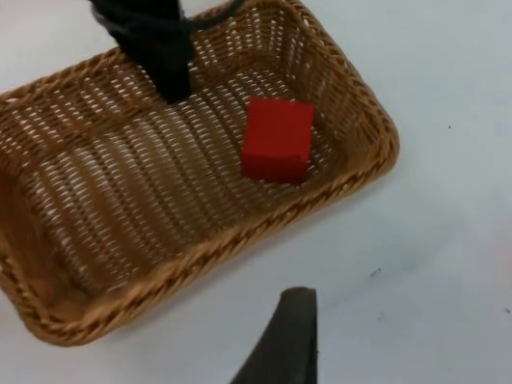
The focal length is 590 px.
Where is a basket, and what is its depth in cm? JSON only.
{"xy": [127, 200], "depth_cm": 50.7}
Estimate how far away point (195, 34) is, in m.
0.53
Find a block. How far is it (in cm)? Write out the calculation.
Pixel: (277, 133)
Endpoints: (272, 180), (283, 101)
Size in the image = sqrt((283 - 272)**2 + (180 - 101)**2) = 80 px
Real size ~ 7.0 cm
Depth = focal length * real size / size in the image = 590 * 7.0 / 80 = 51.6 cm
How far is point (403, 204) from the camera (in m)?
0.54
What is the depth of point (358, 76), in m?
0.50
